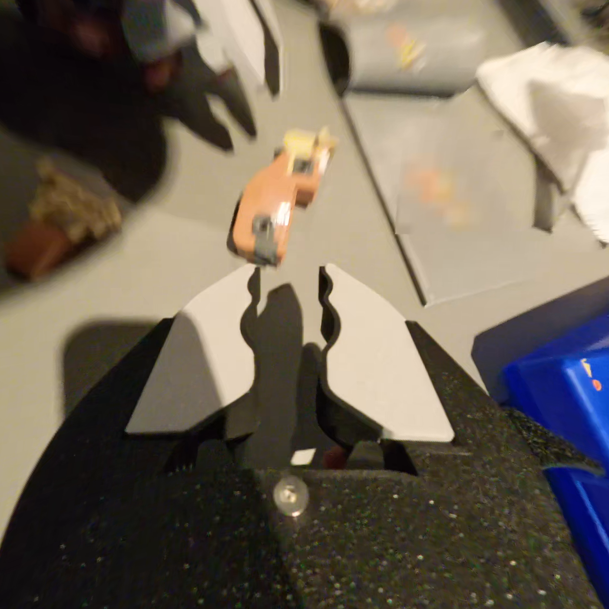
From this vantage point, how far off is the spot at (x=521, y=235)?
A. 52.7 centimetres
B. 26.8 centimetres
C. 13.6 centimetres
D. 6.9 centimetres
B
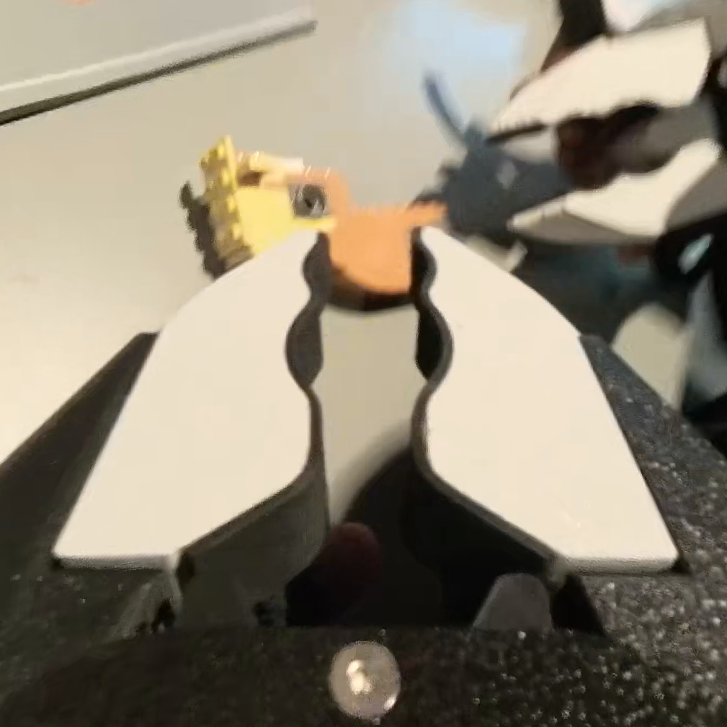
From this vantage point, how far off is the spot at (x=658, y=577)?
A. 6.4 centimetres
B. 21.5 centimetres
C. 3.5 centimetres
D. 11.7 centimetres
A
